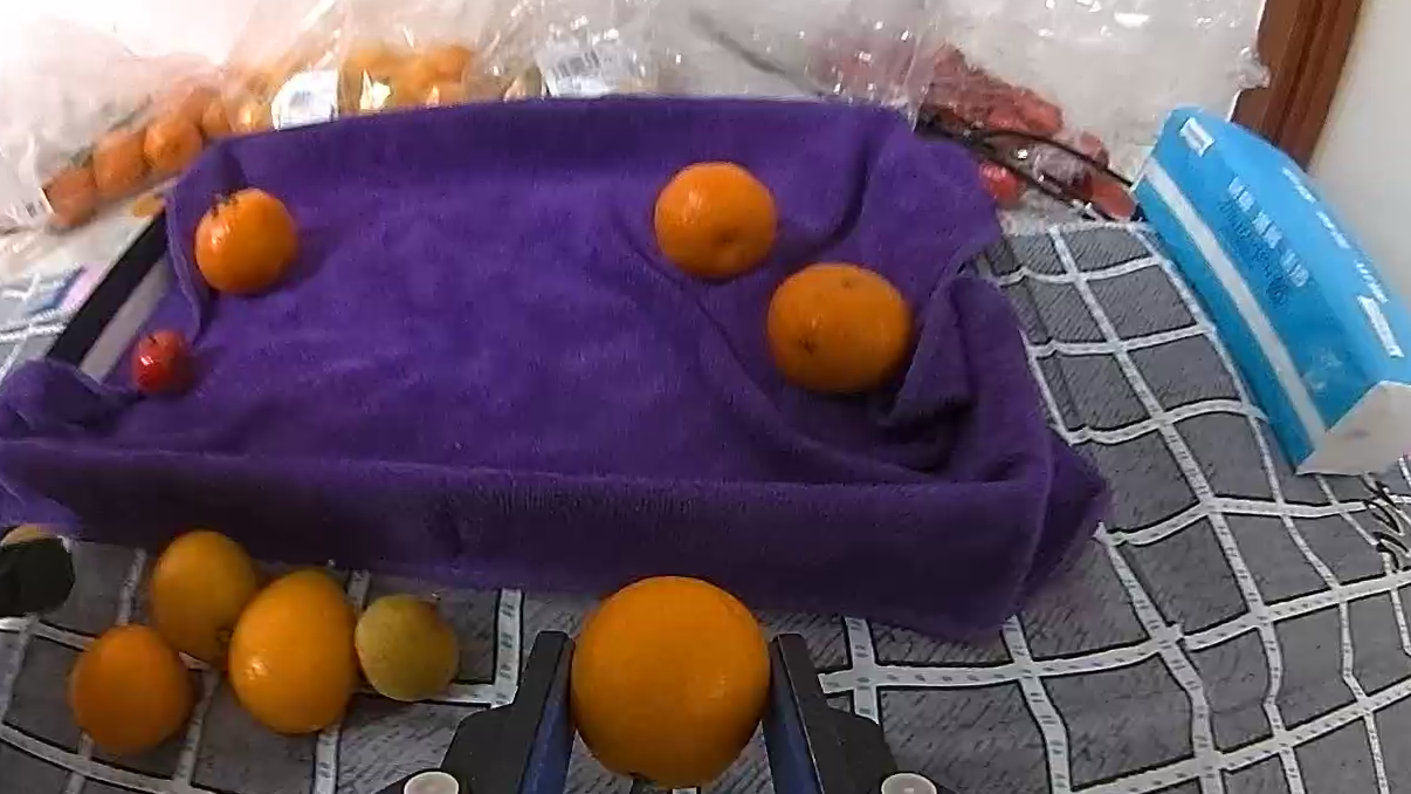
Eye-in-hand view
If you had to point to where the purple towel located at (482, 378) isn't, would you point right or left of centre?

right

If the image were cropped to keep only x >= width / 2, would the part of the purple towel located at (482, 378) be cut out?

yes

